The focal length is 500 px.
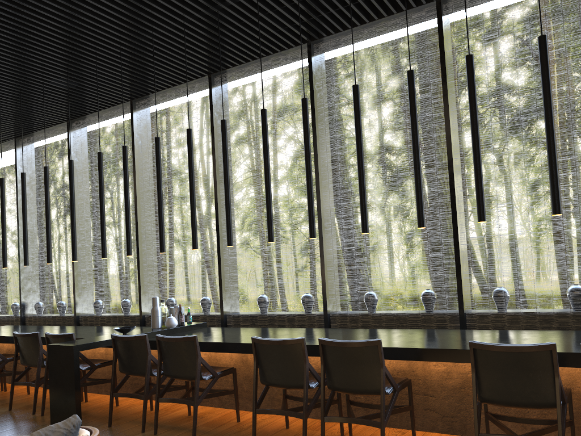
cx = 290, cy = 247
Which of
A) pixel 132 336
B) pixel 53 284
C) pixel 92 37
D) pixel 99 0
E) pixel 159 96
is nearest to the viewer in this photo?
pixel 132 336

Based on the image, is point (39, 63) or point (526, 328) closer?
point (526, 328)

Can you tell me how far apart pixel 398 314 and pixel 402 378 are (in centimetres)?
174

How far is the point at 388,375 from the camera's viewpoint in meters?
3.32

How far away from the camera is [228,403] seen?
4.89 meters

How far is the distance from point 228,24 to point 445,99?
2.39m

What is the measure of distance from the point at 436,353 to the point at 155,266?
16.6 ft

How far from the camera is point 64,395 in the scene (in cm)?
446

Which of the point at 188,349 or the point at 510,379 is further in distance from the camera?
the point at 188,349

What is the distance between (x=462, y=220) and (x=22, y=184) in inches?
222

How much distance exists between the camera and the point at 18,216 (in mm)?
8862

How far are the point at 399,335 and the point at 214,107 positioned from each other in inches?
157

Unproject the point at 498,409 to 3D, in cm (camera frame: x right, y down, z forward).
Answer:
(150, 116, 361)

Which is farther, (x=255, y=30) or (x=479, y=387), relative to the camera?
(x=255, y=30)

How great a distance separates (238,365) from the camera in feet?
15.8

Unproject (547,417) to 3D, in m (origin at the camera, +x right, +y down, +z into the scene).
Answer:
(1.77, 1.17, 3.45)

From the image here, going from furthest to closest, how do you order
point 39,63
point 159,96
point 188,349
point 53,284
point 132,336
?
point 53,284
point 159,96
point 39,63
point 132,336
point 188,349

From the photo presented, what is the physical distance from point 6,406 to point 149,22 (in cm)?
442

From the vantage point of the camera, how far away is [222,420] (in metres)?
4.50

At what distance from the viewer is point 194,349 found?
4.13m

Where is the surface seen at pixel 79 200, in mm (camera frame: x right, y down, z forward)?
(-3391, -757, 8082)

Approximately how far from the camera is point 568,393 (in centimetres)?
302

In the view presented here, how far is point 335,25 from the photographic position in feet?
18.5
